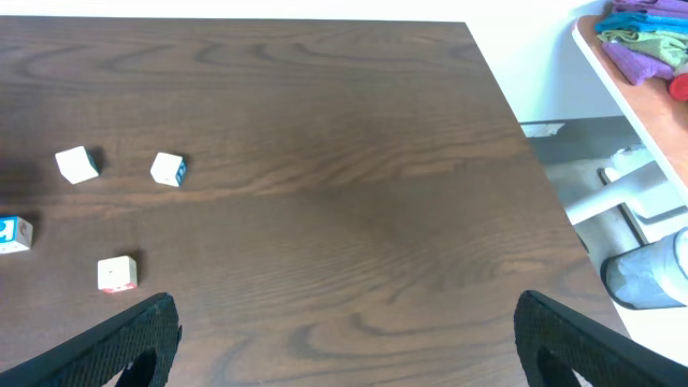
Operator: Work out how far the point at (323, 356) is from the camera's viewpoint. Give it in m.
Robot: Maybe 0.410 m.
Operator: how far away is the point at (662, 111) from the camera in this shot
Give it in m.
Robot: It's roughly 0.746 m from the lens.
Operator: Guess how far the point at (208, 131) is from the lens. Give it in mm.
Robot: Roughly 508 mm from the viewpoint.
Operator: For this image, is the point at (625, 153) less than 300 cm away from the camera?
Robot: Yes
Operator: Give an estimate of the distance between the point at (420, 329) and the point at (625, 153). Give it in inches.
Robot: Approximately 82.1 in.
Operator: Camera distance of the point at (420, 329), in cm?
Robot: It's about 44.8 cm away.
